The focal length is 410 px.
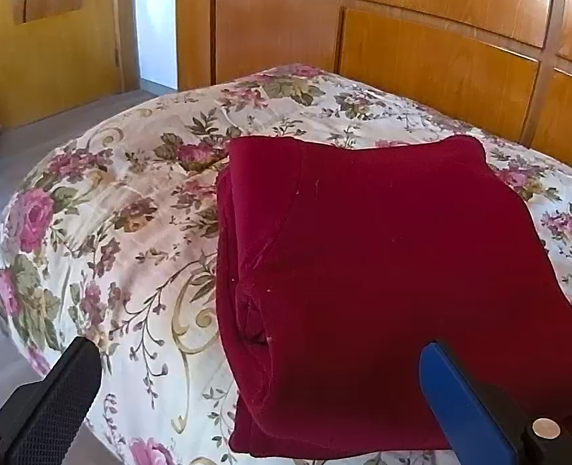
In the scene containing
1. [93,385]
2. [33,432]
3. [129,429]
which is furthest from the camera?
[129,429]

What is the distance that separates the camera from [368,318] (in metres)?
0.161

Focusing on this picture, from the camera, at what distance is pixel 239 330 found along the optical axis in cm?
17.7

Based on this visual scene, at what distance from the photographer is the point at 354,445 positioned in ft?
0.447

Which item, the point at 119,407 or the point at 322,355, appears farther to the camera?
the point at 119,407

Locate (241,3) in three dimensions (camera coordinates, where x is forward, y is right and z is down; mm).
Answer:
(836, -96, -524)

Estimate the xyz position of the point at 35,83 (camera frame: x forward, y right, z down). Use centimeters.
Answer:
(168.9, -123.7, -74.7)

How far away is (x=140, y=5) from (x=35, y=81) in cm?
68.9

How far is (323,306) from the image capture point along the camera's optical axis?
164 mm

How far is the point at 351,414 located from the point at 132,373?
0.180 meters

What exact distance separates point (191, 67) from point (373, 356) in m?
1.083

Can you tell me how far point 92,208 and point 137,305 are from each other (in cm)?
11.1

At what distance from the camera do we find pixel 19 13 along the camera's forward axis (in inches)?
56.52

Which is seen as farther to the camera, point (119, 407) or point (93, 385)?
point (119, 407)

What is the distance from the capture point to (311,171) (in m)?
0.258

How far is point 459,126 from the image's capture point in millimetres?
567

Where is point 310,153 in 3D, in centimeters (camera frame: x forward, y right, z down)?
(27.4, 1.7, -5.3)

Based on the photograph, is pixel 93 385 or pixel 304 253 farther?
pixel 304 253

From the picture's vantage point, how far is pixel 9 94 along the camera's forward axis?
1603 millimetres

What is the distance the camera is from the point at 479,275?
192 mm

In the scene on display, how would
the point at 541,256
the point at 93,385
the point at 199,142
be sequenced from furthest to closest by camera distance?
1. the point at 199,142
2. the point at 541,256
3. the point at 93,385

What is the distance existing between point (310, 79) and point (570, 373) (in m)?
0.520

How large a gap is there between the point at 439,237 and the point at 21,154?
1823mm
